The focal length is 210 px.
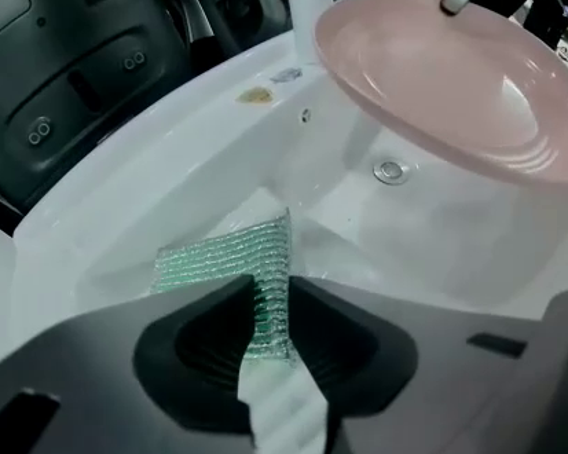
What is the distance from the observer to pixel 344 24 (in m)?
0.126

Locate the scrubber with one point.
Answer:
(222, 257)

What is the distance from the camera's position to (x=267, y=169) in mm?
213

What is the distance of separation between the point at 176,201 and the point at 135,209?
0.117 feet

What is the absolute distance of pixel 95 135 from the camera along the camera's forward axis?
0.290 metres

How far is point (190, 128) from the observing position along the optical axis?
0.601ft

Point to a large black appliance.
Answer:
(37, 37)

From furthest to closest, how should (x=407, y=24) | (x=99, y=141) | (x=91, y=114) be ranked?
(x=99, y=141)
(x=91, y=114)
(x=407, y=24)

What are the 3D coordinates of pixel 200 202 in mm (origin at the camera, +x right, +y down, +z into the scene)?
(-75, -20, 176)

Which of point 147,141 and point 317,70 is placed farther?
point 317,70

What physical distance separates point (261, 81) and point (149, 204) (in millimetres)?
191

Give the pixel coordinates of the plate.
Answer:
[462, 84]

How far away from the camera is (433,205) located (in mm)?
278

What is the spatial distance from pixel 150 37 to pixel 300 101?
1.295 feet

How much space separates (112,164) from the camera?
6.56 inches

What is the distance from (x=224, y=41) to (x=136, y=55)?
30.7 centimetres

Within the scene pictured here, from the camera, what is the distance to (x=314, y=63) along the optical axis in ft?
0.704

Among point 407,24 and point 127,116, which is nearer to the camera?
point 407,24

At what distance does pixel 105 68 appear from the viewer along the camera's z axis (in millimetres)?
234

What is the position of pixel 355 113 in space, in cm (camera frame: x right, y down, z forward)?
(11.9, -17.7, 29.1)

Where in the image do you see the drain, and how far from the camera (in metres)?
(389,169), 0.314 metres
